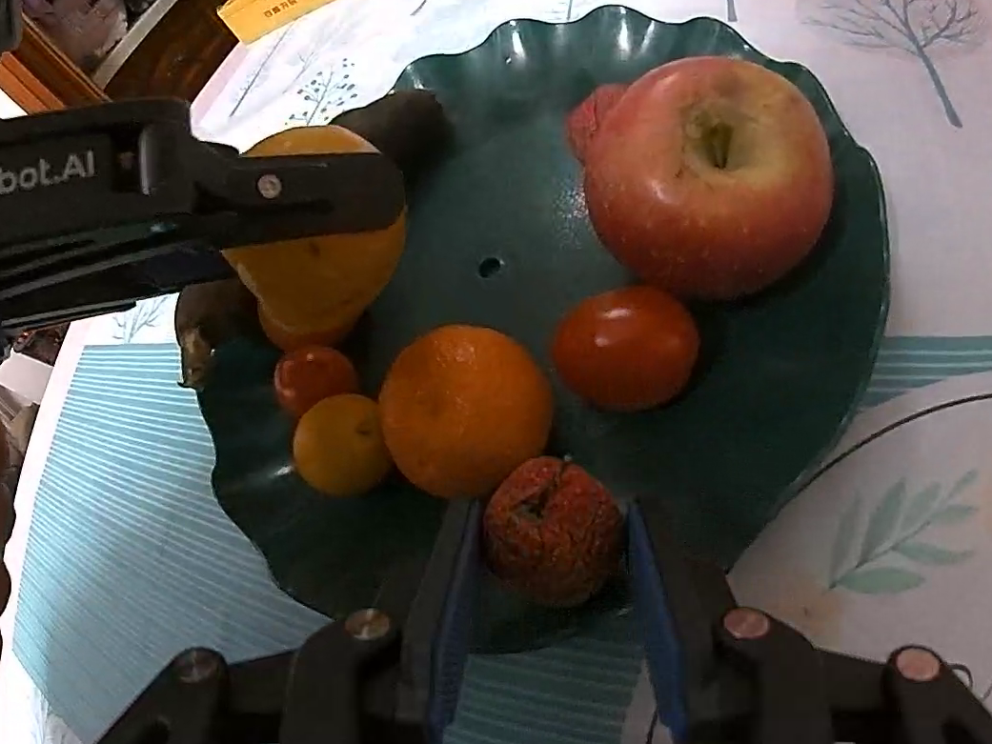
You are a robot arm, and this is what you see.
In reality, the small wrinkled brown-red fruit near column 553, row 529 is 2.9 cm wide.
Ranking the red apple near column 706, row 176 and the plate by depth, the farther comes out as the plate.
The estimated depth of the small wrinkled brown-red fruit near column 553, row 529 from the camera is 10.7 cm.
